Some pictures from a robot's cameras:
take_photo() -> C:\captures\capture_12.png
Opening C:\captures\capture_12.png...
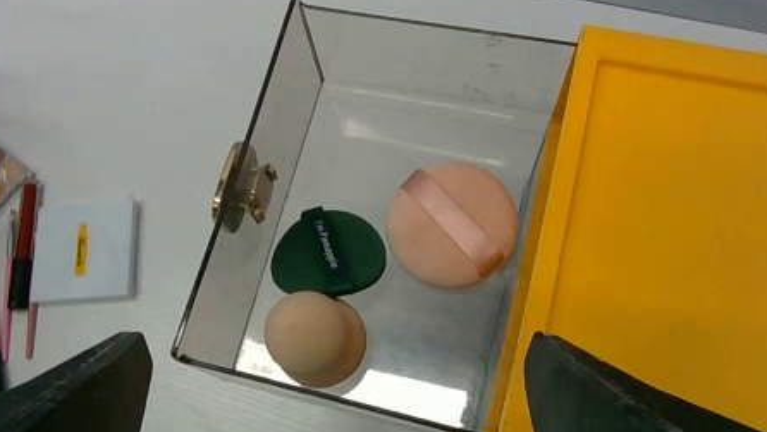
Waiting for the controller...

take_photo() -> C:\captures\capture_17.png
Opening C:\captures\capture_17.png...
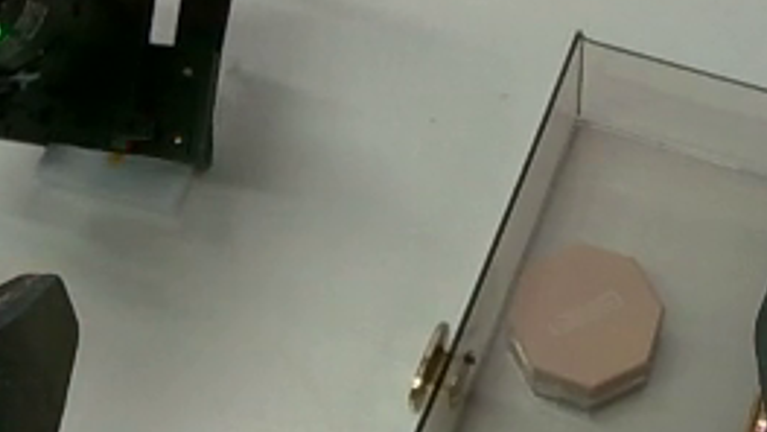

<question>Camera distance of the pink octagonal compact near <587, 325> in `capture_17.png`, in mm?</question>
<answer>Approximately 496 mm</answer>
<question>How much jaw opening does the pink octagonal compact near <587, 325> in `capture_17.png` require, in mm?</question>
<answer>Approximately 63 mm</answer>
